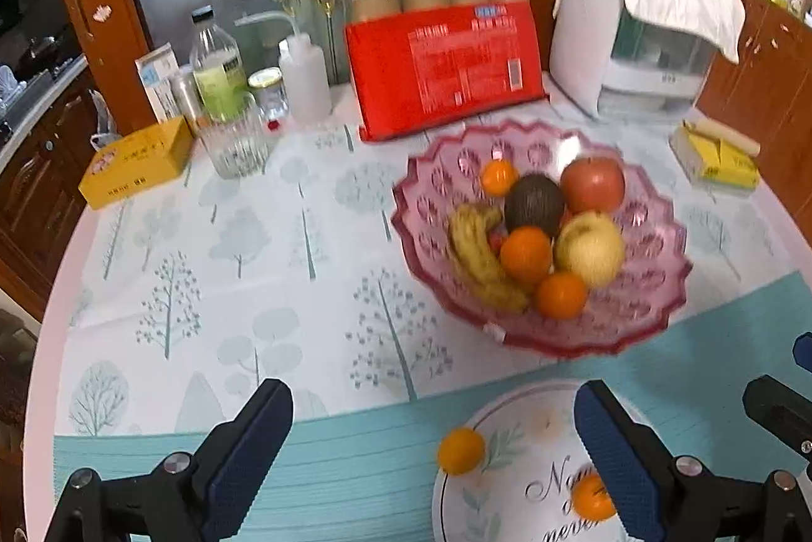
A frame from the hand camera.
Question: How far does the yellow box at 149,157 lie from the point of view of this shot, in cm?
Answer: Approx. 40.4 cm.

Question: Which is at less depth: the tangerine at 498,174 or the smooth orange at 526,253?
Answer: The smooth orange.

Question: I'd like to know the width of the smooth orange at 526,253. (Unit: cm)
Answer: Approx. 4.4 cm.

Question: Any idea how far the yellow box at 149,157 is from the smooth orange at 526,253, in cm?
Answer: Approx. 49.6 cm.

